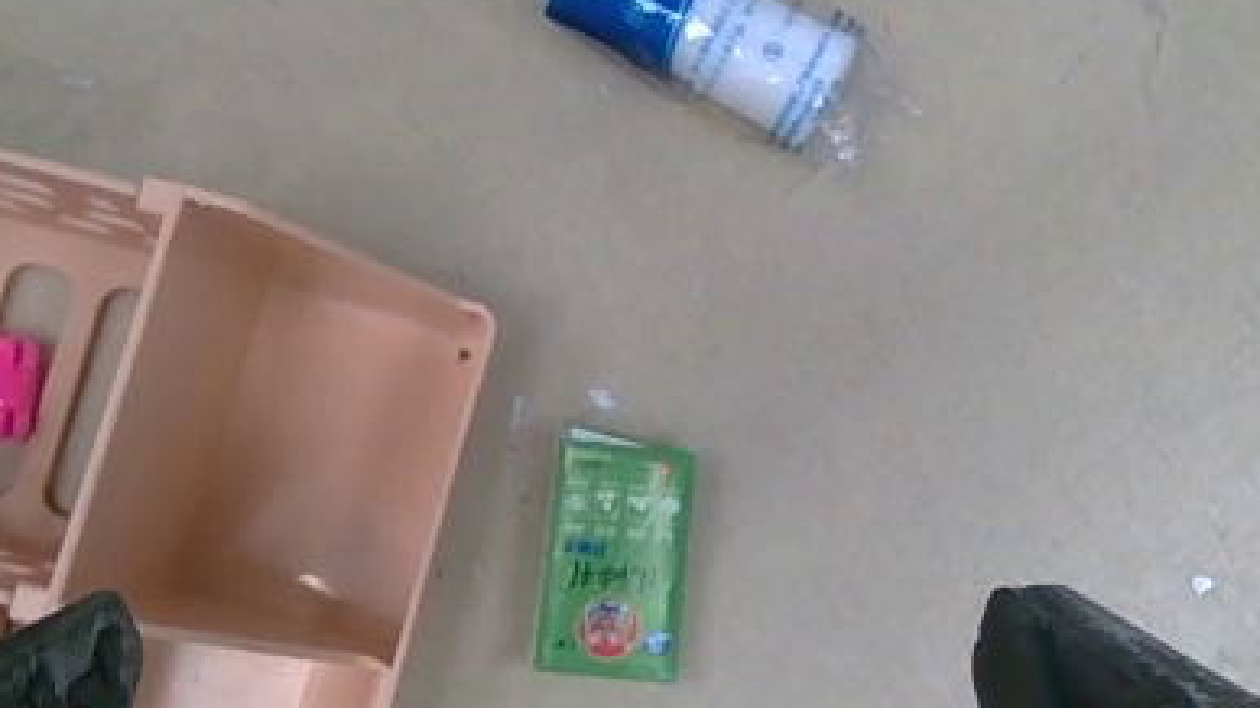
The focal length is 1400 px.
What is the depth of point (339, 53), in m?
0.36
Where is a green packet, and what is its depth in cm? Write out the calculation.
Position in the image: (615, 550)
Edge pixels: (602, 677), (631, 439)
Apparent span = √((631 - 602)² + (677 - 439)²) = 240 px
Real span ≈ 5.7 cm
Depth = focal length · real span / apparent span = 1400 · 5.7 / 240 = 33.2 cm
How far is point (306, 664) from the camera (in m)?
0.32
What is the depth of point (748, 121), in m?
0.37
